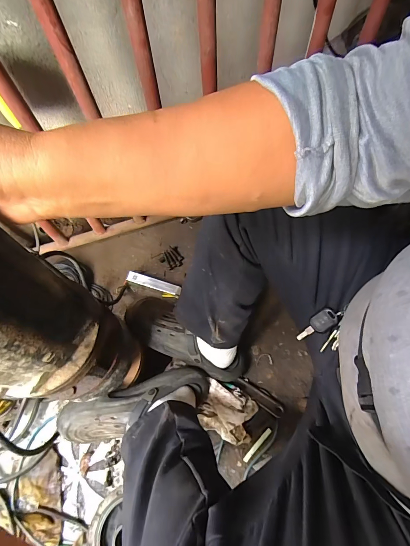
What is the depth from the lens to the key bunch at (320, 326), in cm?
42.6
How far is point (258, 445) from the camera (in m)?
0.657
